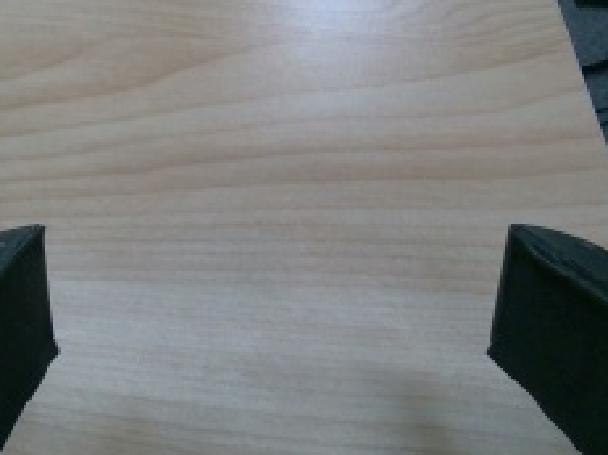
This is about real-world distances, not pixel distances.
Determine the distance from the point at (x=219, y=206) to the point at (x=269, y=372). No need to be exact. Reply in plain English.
It comes to 5 centimetres.
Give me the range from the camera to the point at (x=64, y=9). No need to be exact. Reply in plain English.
Looks like 18 centimetres.
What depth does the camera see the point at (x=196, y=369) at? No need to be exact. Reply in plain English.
13 centimetres or so.
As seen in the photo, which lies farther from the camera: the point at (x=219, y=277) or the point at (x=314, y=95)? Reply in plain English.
The point at (x=314, y=95) is further.
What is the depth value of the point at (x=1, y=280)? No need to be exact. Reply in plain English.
The camera is 7 centimetres from the point at (x=1, y=280).
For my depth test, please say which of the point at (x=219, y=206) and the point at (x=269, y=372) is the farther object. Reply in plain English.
The point at (x=219, y=206), it's more distant.
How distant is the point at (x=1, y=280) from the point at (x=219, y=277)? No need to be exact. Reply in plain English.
It comes to 7 centimetres.
